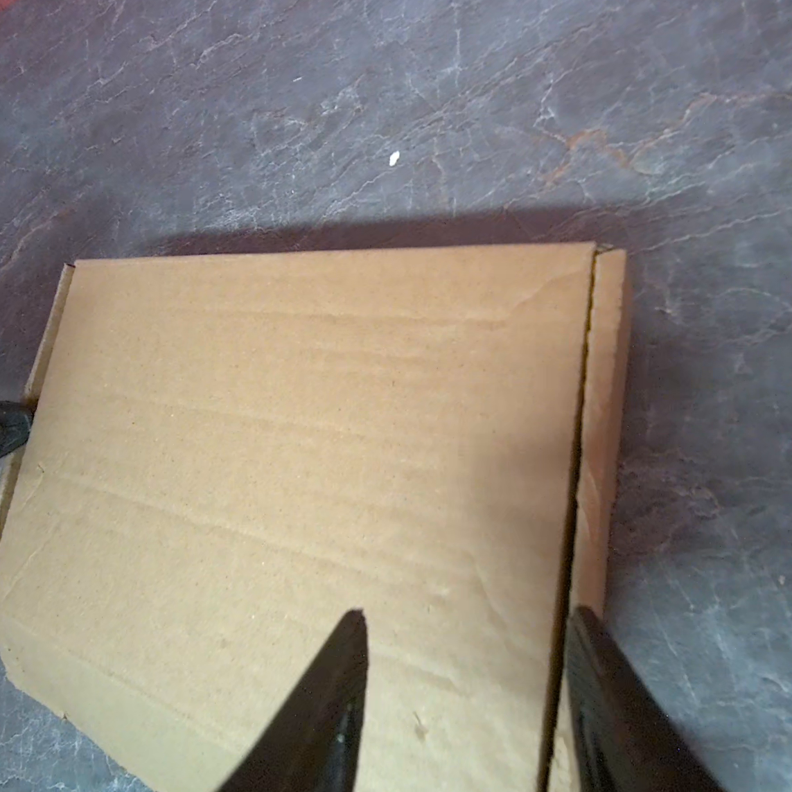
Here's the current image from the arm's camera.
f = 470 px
- Does reaching the paper box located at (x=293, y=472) mean moving the hand left or right?
= left
